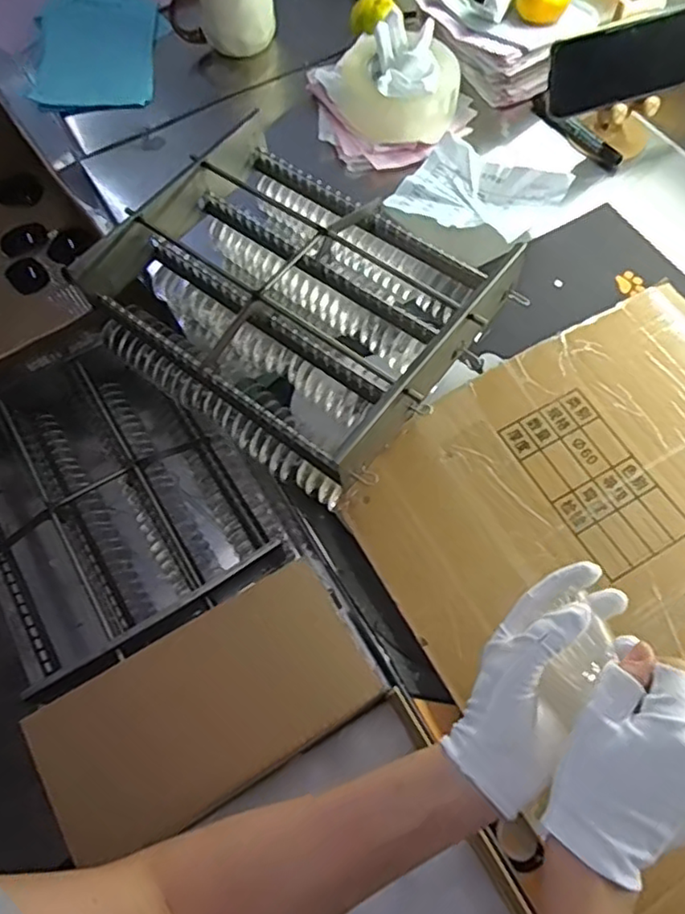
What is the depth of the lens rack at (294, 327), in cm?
56.2
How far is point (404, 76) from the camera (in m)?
0.690
